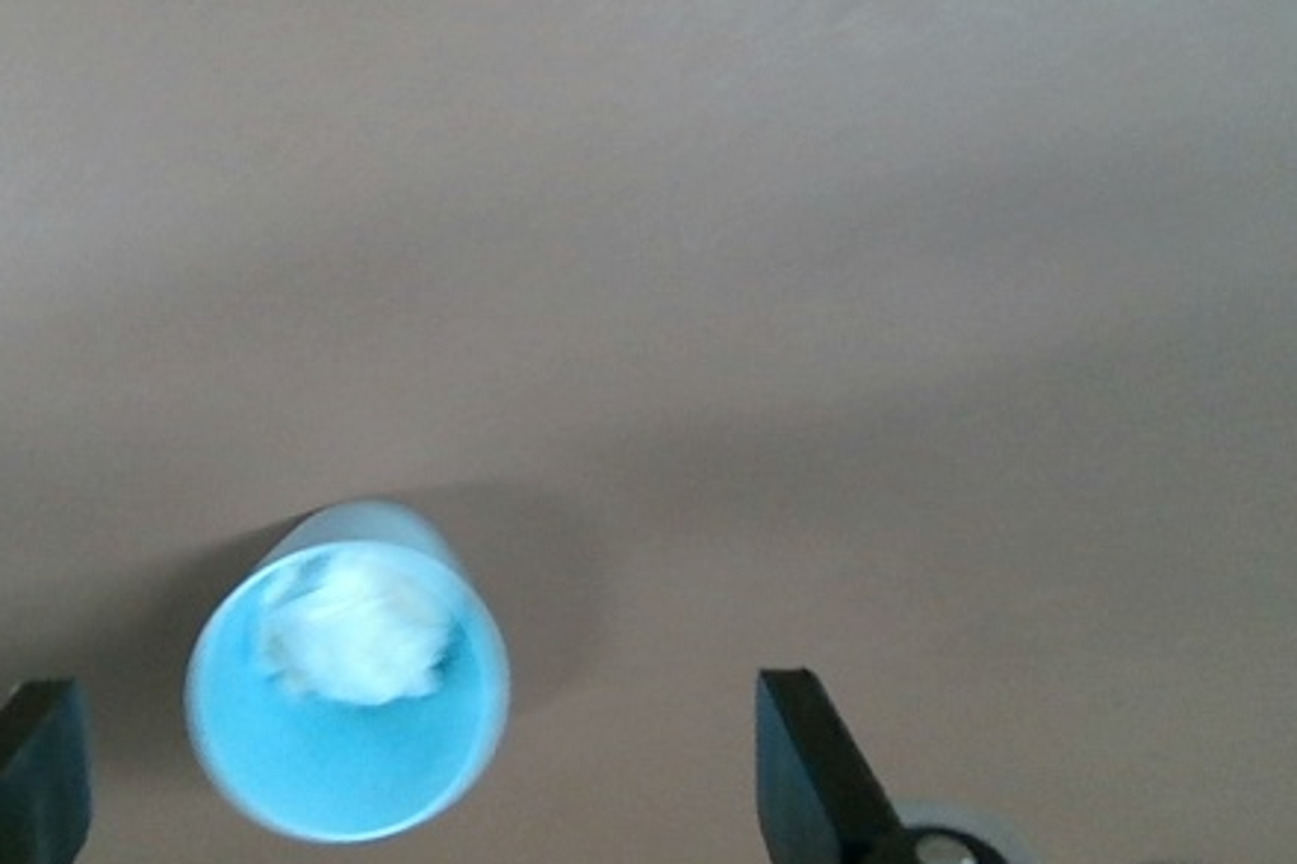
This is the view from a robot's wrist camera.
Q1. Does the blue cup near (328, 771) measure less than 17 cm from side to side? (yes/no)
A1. Yes.

